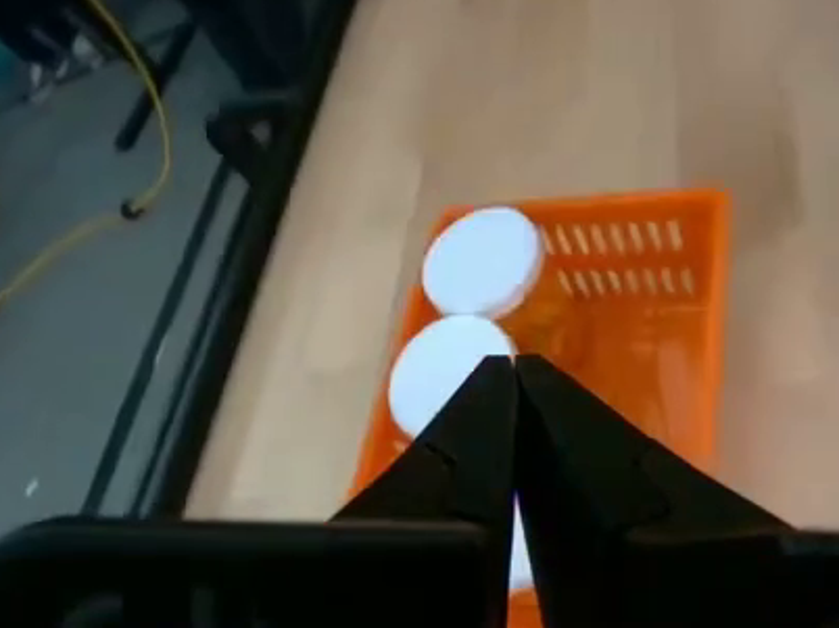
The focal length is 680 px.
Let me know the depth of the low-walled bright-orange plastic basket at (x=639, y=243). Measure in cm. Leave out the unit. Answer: 24.8
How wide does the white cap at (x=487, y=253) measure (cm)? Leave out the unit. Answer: 4.5
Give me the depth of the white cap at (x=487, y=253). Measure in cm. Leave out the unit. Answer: 24.2
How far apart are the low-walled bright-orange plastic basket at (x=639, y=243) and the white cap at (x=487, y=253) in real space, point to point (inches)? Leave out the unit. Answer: 2.2
